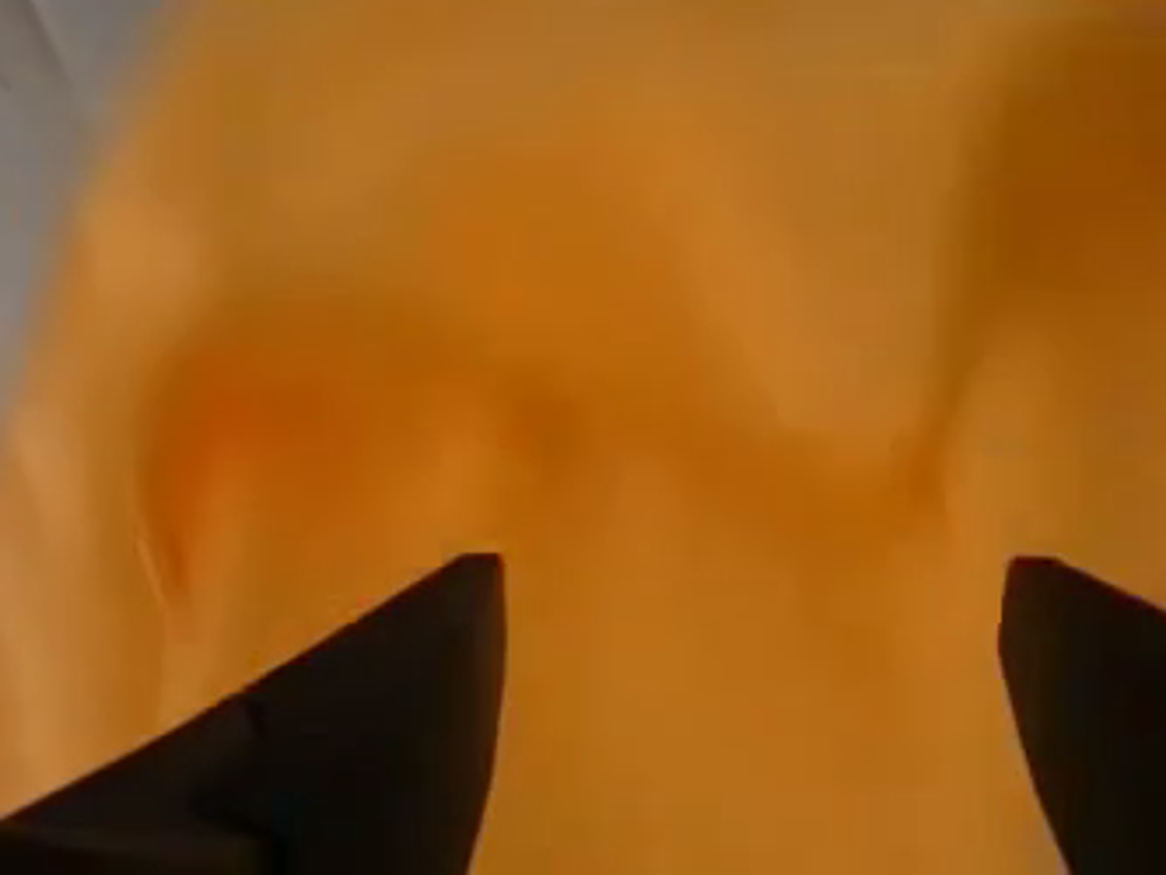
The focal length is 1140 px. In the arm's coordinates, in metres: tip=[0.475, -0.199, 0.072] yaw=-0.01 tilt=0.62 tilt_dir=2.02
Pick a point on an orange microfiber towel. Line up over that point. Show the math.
Orange microfiber towel: at (730, 239)
Where the gripper would land: (868, 631)
Gap right in the picture: about -0.018 m
Gap up in the picture: about 0.060 m
Picture right, in the arm's axes = (cos(yaw), sin(yaw)) = (cos(-0.01), sin(-0.01)) = (1.000, -0.010)
Picture up, in the arm's axes = (-sin(yaw), cos(yaw)) = (0.010, 1.000)
Move = gap right * picture right + gap up * picture up = -0.018 * (1.000, -0.010) + 0.060 * (0.010, 1.000) = (-0.017, 0.060) m
Goal = tip + move = (0.475, -0.199) + (-0.017, 0.060) = (0.458, -0.139) m
Distance to move = sqrt((-0.017)^2 + 0.060^2) = 0.062 m
Lined up to begin with (within 0.02 m)? 0.062 >= 0.02, so no
